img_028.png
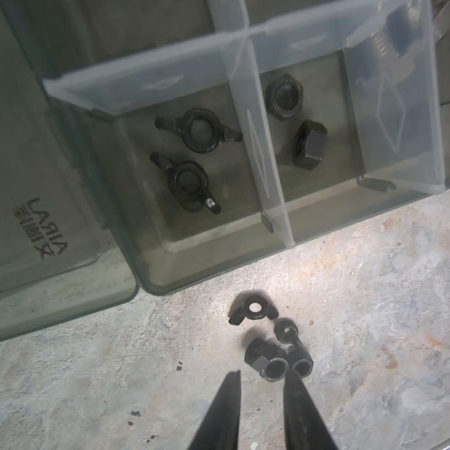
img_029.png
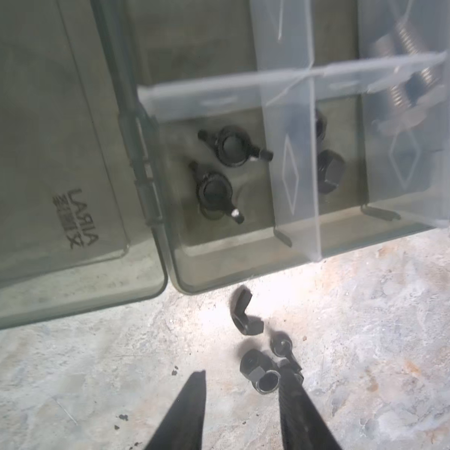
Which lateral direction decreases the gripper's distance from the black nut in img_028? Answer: right
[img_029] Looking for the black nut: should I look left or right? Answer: right
